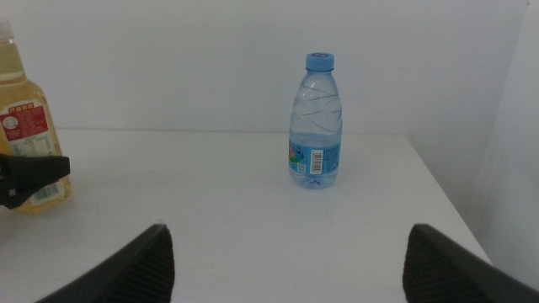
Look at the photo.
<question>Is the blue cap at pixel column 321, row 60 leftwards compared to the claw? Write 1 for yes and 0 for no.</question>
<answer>0</answer>
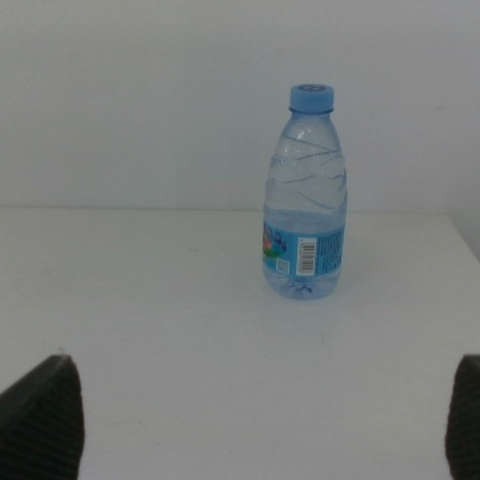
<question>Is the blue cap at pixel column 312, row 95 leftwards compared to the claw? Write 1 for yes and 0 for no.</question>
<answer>0</answer>
